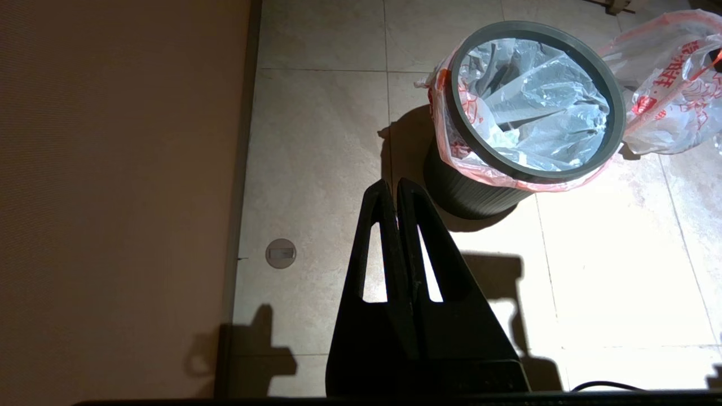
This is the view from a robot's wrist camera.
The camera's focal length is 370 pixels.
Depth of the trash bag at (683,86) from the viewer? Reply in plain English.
The depth is 0.593 meters.
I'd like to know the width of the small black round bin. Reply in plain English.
Somewhere near 0.256 meters.
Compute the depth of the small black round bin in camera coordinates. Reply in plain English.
0.636 meters from the camera.
